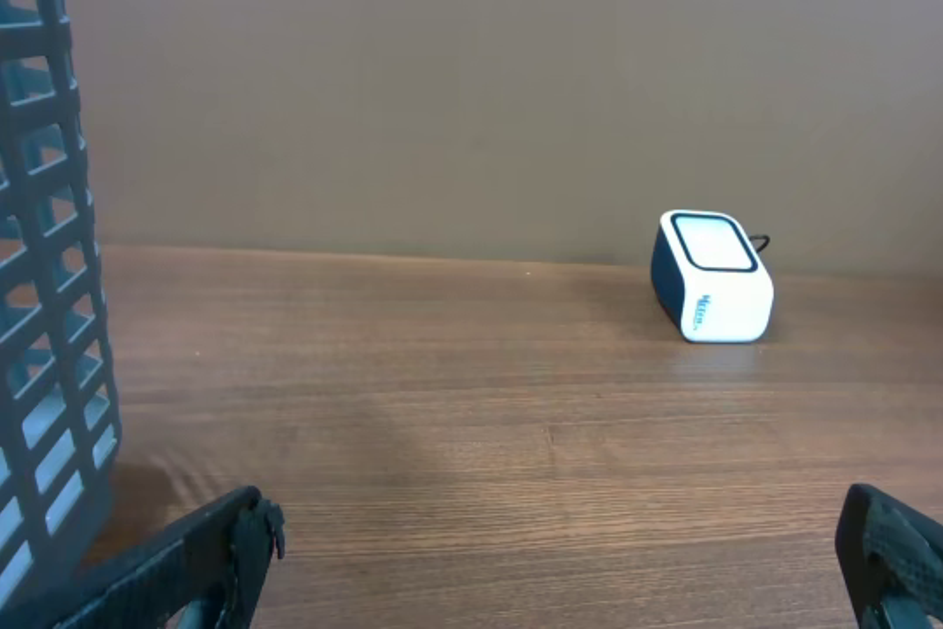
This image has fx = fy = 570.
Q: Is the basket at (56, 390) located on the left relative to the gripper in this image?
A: Yes.
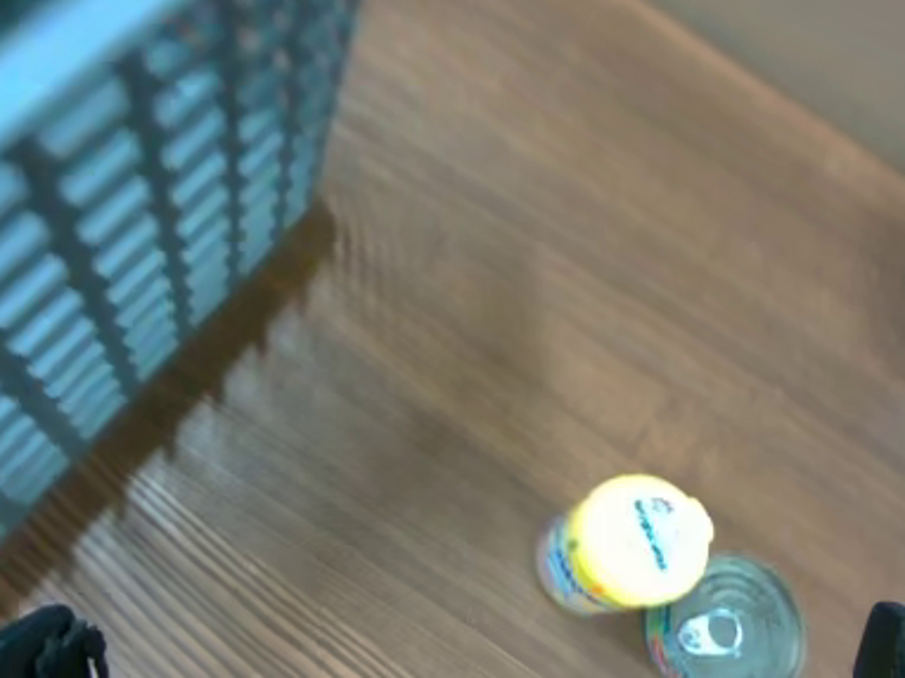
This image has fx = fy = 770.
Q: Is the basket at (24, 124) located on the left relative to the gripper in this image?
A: Yes.
